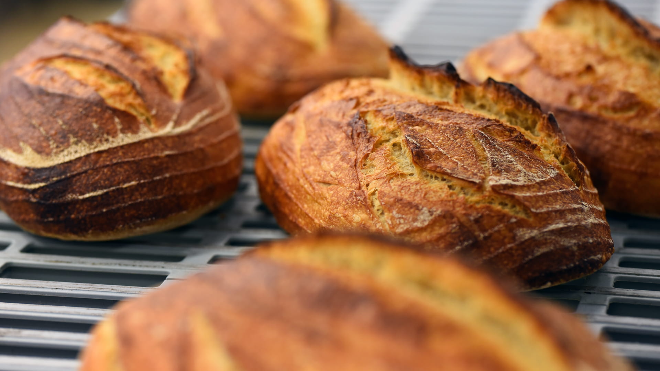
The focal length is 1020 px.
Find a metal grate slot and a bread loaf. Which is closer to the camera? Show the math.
Metal grate slot: at (100, 254), depth: about 68.0 cm
Bread loaf: at (437, 171), depth: about 60.8 cm
Depths: 60.8 < 68.0
Answer: bread loaf
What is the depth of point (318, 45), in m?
0.889
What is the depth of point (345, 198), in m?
0.629
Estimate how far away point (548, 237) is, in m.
0.601
